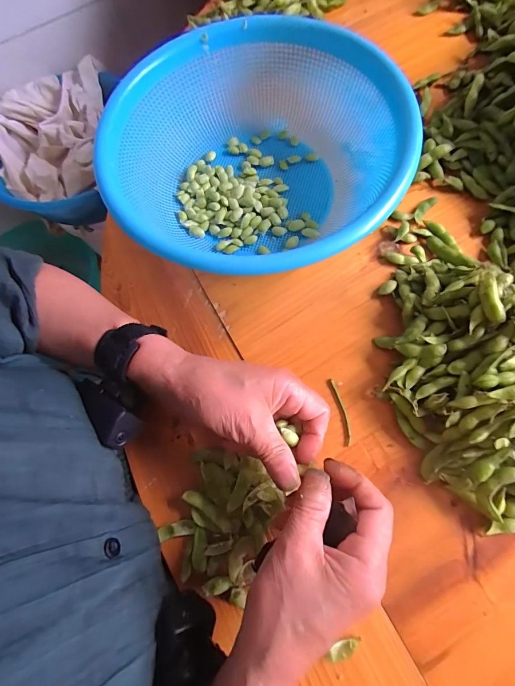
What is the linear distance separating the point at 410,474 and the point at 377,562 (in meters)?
0.112

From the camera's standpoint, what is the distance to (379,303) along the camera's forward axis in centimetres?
34.0

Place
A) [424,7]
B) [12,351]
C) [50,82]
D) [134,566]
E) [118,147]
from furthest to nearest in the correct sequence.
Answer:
[50,82], [424,7], [118,147], [12,351], [134,566]

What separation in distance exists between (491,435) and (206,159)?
394 millimetres

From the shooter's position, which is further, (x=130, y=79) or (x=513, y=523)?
(x=130, y=79)

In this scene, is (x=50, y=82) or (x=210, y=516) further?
(x=50, y=82)

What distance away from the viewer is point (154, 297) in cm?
36.7

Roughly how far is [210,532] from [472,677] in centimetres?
21.7

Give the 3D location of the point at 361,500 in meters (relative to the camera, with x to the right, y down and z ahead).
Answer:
(0.069, 0.103, 0.227)

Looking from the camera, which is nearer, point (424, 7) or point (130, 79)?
point (130, 79)

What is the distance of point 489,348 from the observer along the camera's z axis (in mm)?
278

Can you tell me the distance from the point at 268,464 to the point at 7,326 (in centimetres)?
23.1

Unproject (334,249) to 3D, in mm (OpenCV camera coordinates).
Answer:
(60, -73, 263)

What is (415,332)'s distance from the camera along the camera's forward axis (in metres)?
0.303

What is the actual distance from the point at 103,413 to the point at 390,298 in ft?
0.921

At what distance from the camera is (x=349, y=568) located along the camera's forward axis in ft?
0.663

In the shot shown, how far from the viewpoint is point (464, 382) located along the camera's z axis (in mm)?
278

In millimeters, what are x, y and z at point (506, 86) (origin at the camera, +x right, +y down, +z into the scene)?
(270, -278, 360)

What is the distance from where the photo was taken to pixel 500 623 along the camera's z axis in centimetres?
26.0

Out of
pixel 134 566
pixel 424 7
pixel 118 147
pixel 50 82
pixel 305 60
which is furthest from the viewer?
pixel 50 82

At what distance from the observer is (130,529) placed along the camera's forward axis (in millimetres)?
261

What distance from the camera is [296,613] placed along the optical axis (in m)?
0.193

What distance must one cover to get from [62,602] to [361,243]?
373 mm
